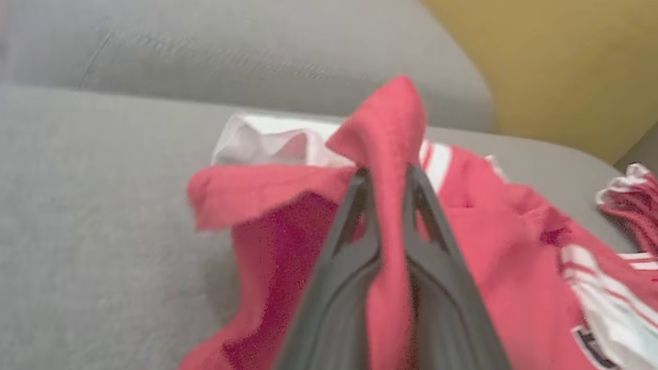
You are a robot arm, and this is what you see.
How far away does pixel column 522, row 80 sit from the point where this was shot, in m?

around 0.71 m

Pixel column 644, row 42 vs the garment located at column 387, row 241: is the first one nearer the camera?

no

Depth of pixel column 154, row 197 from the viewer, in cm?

around 24 cm

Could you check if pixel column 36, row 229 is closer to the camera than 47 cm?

yes

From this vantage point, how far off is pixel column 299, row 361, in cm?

around 6 cm

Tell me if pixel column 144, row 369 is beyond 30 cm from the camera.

no

